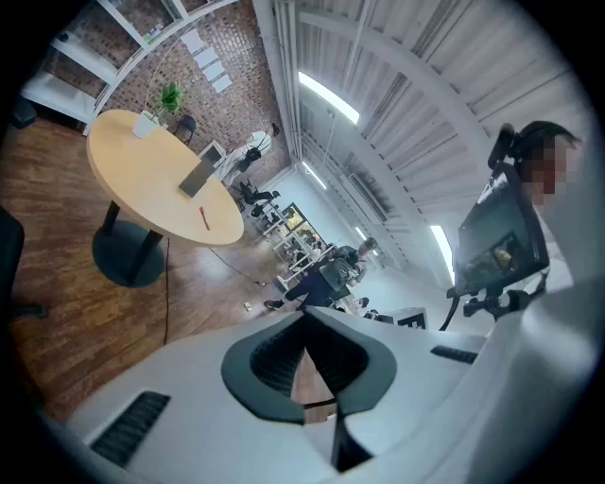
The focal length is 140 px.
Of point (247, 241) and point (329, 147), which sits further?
point (329, 147)

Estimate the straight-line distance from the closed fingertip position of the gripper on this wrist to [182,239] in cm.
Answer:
46.6

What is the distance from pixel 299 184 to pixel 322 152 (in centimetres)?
151.1

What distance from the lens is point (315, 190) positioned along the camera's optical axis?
4.615m

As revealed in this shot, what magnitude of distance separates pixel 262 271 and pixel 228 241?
189.5cm

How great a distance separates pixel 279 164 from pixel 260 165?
98.1 centimetres

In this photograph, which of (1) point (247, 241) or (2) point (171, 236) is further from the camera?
(1) point (247, 241)

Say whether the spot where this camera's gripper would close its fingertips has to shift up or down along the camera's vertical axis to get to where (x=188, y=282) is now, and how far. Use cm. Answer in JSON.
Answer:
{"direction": "down", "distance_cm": 30.1}

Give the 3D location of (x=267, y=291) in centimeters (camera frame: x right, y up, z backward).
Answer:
(-54.4, -77.2, -203.6)

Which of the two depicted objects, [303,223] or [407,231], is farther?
[303,223]

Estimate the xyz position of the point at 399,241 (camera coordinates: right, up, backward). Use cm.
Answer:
(276.4, -3.6, -365.6)

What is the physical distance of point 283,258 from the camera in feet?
13.290

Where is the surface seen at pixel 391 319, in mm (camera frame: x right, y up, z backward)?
(112, -100, -151)

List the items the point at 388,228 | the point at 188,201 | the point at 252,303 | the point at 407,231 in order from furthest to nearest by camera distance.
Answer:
1. the point at 388,228
2. the point at 407,231
3. the point at 252,303
4. the point at 188,201

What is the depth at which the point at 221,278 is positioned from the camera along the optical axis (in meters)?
1.400

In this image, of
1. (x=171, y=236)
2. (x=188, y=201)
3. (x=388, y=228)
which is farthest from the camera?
(x=388, y=228)

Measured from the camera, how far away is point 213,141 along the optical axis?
7.143ft

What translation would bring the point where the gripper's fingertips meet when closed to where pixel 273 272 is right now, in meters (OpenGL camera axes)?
(-0.592, -0.588, -2.629)

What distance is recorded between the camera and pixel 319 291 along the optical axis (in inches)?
64.49

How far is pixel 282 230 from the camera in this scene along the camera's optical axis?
4.771m

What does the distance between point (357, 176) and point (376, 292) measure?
136.58 inches

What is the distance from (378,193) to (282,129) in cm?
307.1

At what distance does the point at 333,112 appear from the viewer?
1.621 m

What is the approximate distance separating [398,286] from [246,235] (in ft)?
14.207

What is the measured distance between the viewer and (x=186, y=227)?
404 mm

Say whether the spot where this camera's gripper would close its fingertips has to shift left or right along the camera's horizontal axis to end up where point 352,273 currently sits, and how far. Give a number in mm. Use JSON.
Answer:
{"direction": "right", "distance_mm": 551}

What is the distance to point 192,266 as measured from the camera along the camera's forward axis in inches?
44.60
